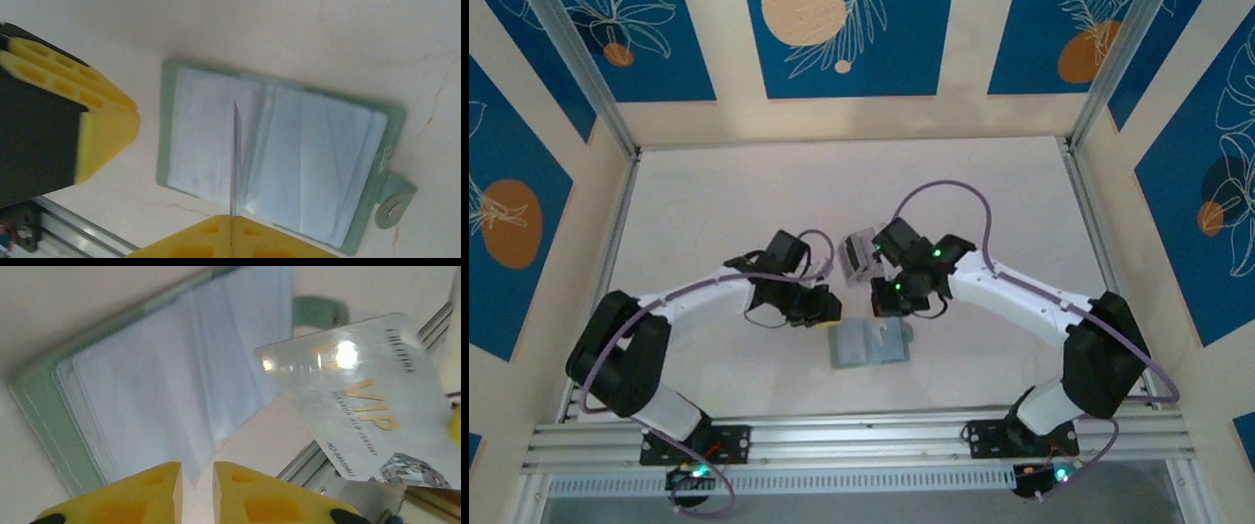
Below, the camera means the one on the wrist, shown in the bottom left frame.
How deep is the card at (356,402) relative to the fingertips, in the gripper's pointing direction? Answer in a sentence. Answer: To be level with the card at (356,402), the gripper must still advance 0.046 metres.
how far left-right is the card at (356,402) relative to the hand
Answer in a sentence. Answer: Seen from the wrist camera, the card at (356,402) is offset from the fingertips by 0.066 metres right.
